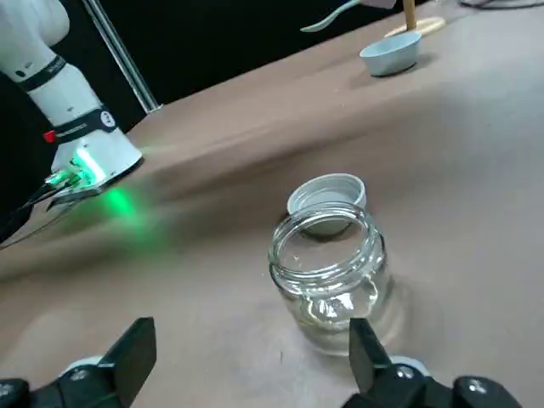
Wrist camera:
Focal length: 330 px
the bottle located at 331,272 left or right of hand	Right
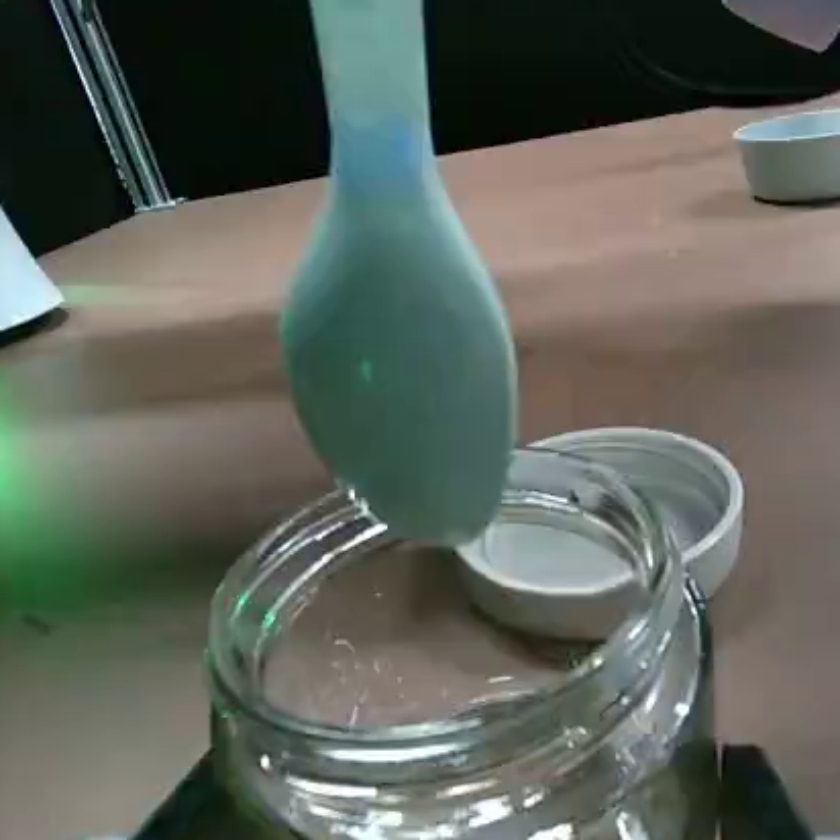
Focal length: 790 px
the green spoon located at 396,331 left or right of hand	Left
